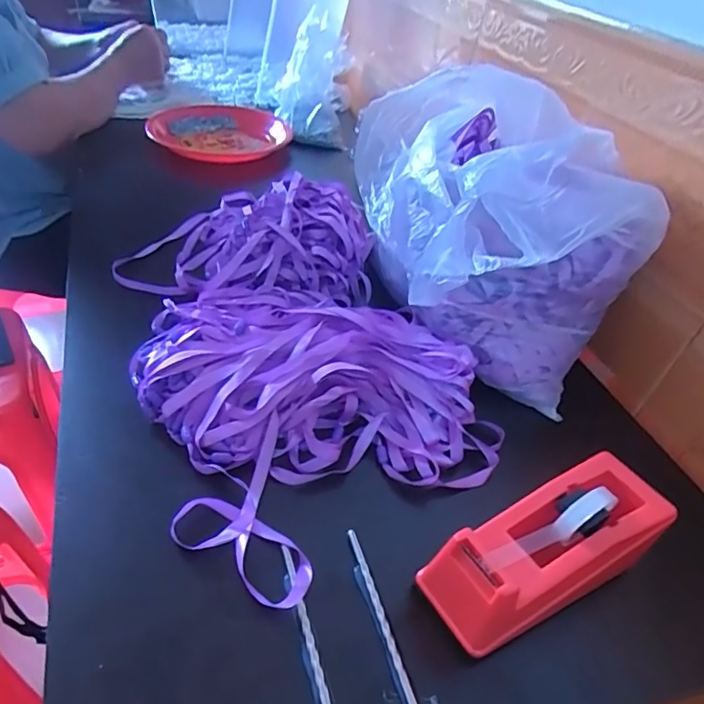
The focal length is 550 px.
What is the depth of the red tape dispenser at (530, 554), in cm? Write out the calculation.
Opposite edges: (441, 619), (655, 489)
Actual size ≈ 16.0 cm
Size in the image = √((655 - 441)² + (619 - 489)²) = 250 px
Distance from the camera = focal length · actual size / size in the image = 550 · 16.0 / 250 = 35.2 cm
